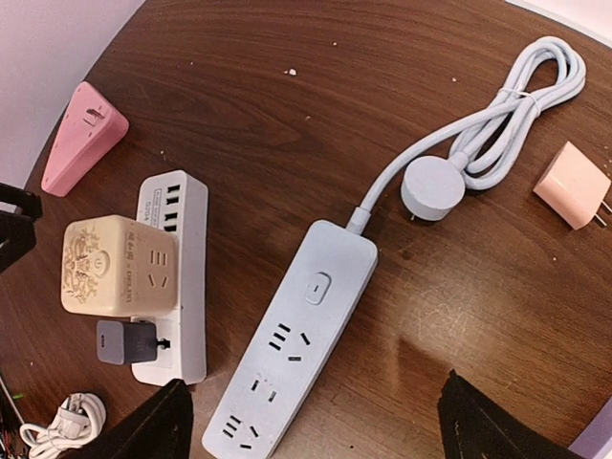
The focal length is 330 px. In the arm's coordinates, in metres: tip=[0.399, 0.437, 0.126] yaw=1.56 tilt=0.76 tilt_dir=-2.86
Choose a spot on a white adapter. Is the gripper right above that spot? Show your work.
White adapter: at (304, 320)
Where the gripper would land: (361, 362)
Error right in the image ≈ -0.028 m
Error up in the image ≈ 0.028 m
Image right, in the arm's axes = (cos(yaw), sin(yaw)) = (cos(1.56), sin(1.56)) = (0.011, 1.000)
Image up, in the arm's axes = (-sin(yaw), cos(yaw)) = (-1.000, 0.011)
Move = error right * image right + error up * image up = -0.028 * (0.011, 1.000) + 0.028 * (-1.000, 0.011) = (-0.028, -0.028) m
Target = tip + move = (0.399, 0.437) + (-0.028, -0.028) = (0.371, 0.409) m
Length of the move = sqrt((-0.028)^2 + (-0.028)^2) = 0.040 m
Lined up (within 0.02 m)? 0.040 >= 0.02, so no
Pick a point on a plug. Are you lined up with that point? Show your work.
Plug: at (120, 262)
Where the gripper would land: (361, 362)
Error right in the image ≈ -0.112 m
Error up in the image ≈ 0.054 m
Image right, in the arm's axes = (cos(yaw), sin(yaw)) = (cos(1.56), sin(1.56)) = (0.011, 1.000)
Image up, in the arm's axes = (-sin(yaw), cos(yaw)) = (-1.000, 0.011)
Move = error right * image right + error up * image up = -0.112 * (0.011, 1.000) + 0.054 * (-1.000, 0.011) = (-0.055, -0.111) m
Target = tip + move = (0.399, 0.437) + (-0.055, -0.111) = (0.344, 0.326) m
Length of the move = sqrt((-0.055)^2 + (-0.111)^2) = 0.124 m
Lined up (within 0.02 m)? 0.124 >= 0.02, so no
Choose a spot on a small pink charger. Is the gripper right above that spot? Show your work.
Small pink charger: at (92, 126)
Where the gripper would land: (361, 362)
Error right in the image ≈ -0.263 m
Error up in the image ≈ 0.216 m
Image right, in the arm's axes = (cos(yaw), sin(yaw)) = (cos(1.56), sin(1.56)) = (0.011, 1.000)
Image up, in the arm's axes = (-sin(yaw), cos(yaw)) = (-1.000, 0.011)
Move = error right * image right + error up * image up = -0.263 * (0.011, 1.000) + 0.216 * (-1.000, 0.011) = (-0.219, -0.261) m
Target = tip + move = (0.399, 0.437) + (-0.219, -0.261) = (0.180, 0.176) m
Length of the move = sqrt((-0.219)^2 + (-0.261)^2) = 0.341 m
Lined up (within 0.02 m)? 0.341 >= 0.02, so no
